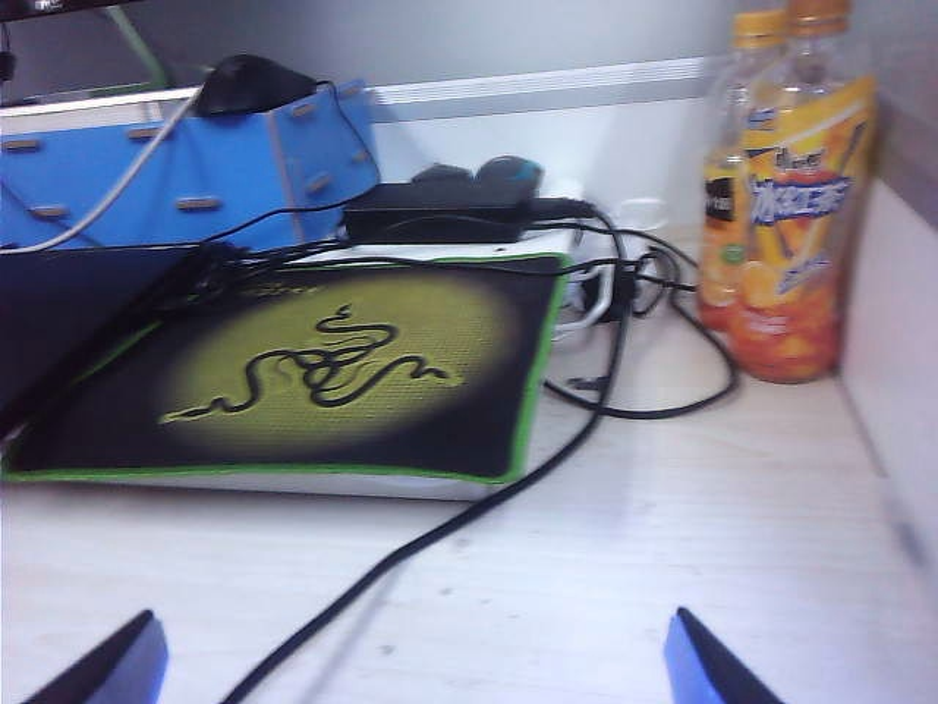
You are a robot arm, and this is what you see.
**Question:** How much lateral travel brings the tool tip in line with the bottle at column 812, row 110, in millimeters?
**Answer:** Should be 177 millimeters right.

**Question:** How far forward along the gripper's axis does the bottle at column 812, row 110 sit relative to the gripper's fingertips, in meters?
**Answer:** 0.303 meters from the fingertips.

